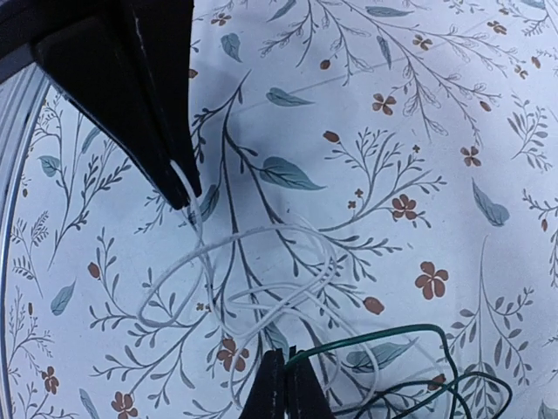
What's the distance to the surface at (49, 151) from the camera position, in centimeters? It's roughly 17 cm from the lens.
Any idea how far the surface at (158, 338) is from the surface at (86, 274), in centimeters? About 6 cm, straight-line.
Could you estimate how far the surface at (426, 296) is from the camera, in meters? That's 0.12 m.
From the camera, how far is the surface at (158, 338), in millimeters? It's about 128 mm away.
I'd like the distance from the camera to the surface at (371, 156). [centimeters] That's 14 cm.
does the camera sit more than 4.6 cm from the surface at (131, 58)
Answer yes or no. Yes
